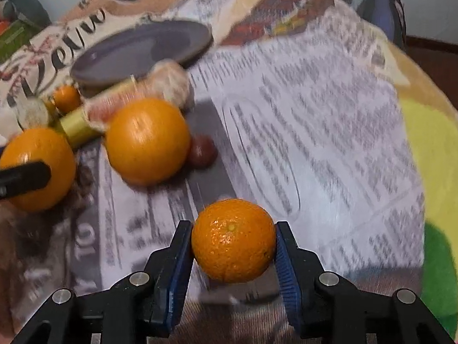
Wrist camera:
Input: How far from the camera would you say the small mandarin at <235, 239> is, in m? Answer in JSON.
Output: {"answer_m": 0.098}
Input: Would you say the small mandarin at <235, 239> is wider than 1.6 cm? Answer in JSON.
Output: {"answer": true}
